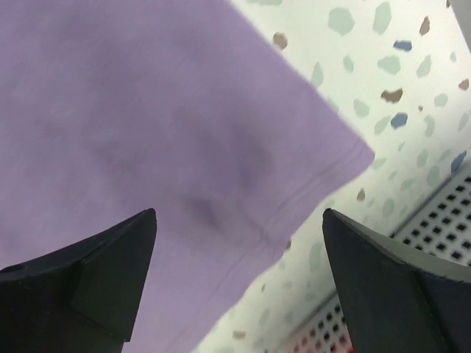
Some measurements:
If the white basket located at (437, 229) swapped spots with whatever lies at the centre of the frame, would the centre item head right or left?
Right
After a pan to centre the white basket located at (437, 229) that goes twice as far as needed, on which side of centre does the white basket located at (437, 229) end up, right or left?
Left
